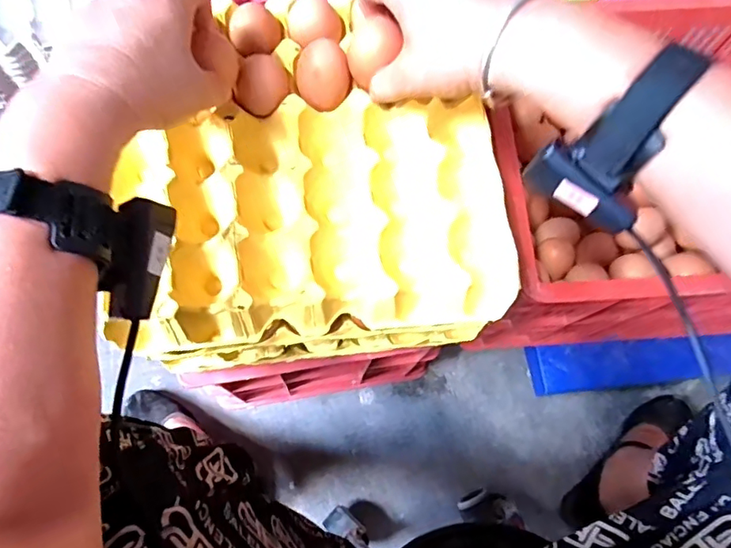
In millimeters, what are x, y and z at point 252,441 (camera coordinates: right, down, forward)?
(-167, 248, 758)

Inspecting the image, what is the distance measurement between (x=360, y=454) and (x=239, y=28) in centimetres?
58.0

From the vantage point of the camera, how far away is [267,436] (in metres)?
0.764

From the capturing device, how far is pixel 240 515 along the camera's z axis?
0.353 m

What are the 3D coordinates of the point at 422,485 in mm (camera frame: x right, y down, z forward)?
(81, 309, 760)

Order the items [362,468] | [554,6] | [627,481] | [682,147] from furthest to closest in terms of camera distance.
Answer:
1. [362,468]
2. [627,481]
3. [554,6]
4. [682,147]

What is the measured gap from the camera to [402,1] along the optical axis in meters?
0.342

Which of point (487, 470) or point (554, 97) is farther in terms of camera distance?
point (487, 470)

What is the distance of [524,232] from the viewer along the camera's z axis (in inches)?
19.44

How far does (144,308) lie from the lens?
11.43 inches

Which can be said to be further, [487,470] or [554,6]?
[487,470]

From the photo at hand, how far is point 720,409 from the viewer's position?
1.613 feet

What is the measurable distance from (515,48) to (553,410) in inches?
24.85

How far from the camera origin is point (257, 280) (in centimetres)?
39.1

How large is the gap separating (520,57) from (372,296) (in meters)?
0.173

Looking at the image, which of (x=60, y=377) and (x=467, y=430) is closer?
(x=60, y=377)

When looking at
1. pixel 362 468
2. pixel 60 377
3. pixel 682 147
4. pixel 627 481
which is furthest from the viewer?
pixel 362 468

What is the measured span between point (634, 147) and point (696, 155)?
1.07 inches

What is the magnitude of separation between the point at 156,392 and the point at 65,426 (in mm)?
575

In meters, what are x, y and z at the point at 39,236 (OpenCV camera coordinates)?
(-0.146, -0.017, 0.228)

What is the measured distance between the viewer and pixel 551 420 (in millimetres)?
802

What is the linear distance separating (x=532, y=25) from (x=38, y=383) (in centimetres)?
30.3

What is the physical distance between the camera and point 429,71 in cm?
34.3
